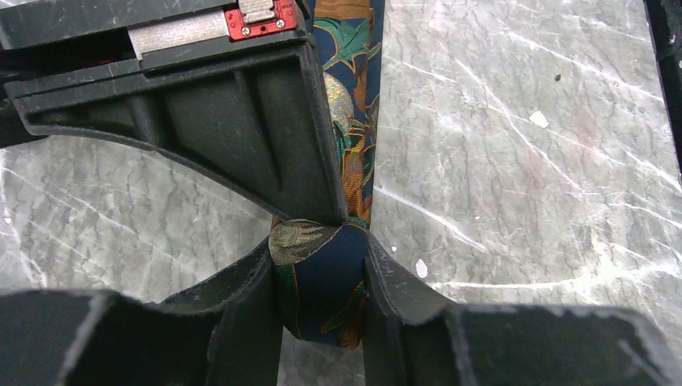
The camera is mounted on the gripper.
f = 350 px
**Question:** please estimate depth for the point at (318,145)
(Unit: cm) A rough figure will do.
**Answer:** Maybe 12 centimetres.

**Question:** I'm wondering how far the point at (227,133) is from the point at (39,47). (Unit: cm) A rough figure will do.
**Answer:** approx 6 centimetres

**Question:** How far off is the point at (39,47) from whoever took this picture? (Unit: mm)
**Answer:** It's about 99 millimetres away.

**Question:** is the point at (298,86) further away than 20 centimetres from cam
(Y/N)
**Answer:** N

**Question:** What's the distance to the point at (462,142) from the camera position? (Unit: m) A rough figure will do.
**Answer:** Depth: 0.18 metres.

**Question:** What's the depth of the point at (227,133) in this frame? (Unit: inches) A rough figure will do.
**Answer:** Somewhere near 5 inches.

